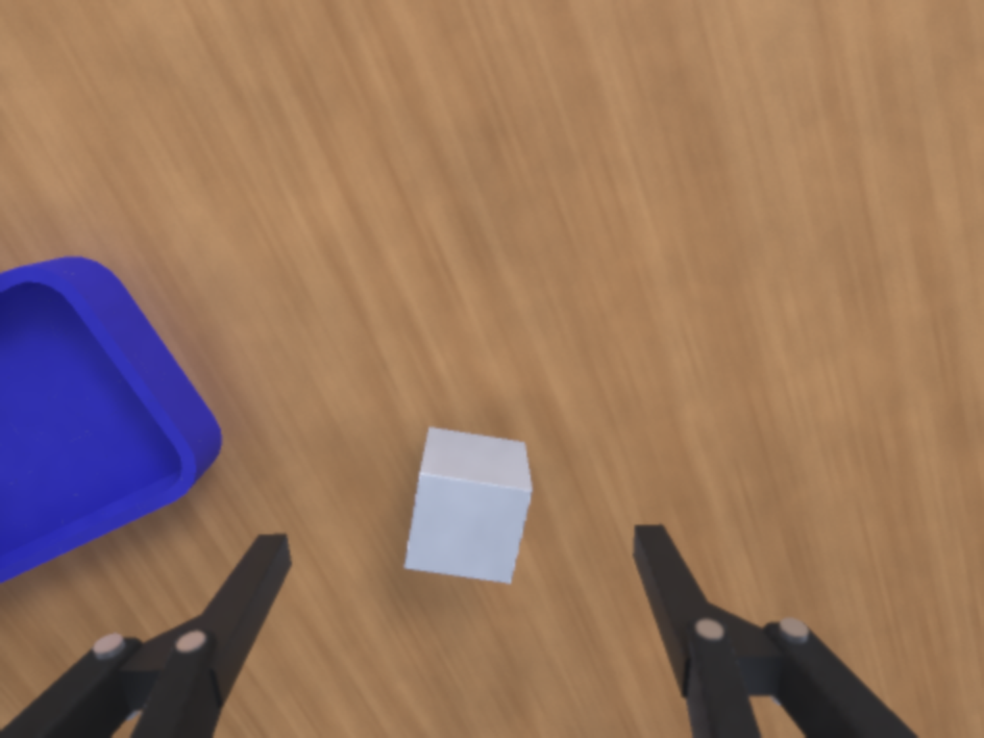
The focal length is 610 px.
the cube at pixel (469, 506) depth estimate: 192 mm
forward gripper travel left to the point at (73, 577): 74 mm
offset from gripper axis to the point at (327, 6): left: 41 mm / up: 129 mm
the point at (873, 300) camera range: 210 mm
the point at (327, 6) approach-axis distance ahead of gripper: 80 mm
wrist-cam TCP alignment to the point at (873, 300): right: 139 mm / up: 41 mm
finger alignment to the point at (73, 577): left: 157 mm / down: 68 mm
